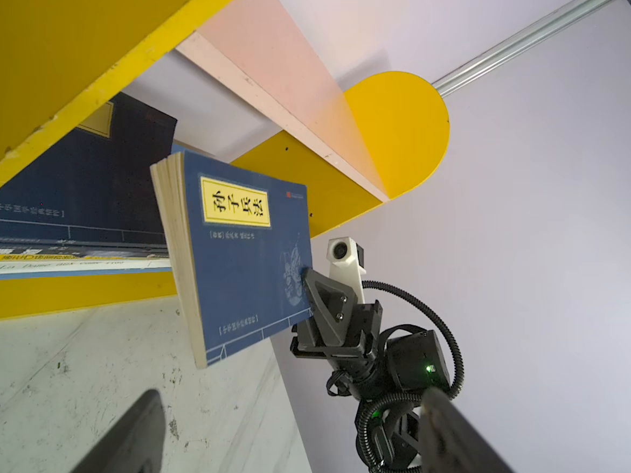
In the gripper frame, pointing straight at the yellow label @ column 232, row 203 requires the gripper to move down.
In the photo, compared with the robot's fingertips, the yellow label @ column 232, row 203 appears higher.
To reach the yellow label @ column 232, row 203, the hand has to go left.
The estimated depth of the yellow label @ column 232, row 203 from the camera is 28.8 cm.
